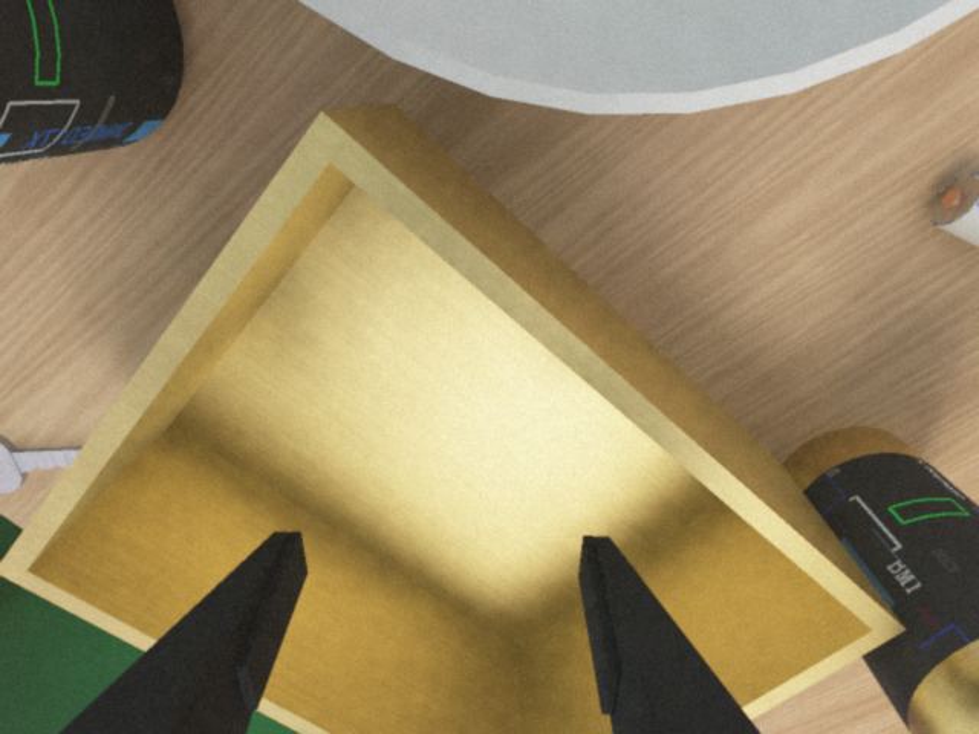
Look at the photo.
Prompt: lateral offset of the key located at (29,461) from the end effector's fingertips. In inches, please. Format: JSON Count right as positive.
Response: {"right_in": -5.6}

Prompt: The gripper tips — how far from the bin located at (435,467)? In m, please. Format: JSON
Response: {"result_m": 0.058}

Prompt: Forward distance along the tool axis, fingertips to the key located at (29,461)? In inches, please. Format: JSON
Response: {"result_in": 2.3}

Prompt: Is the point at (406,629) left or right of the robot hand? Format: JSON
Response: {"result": "left"}

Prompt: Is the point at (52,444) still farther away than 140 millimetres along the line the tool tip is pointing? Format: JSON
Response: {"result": false}

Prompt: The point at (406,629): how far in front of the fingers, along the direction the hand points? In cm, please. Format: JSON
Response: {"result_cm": 3.4}

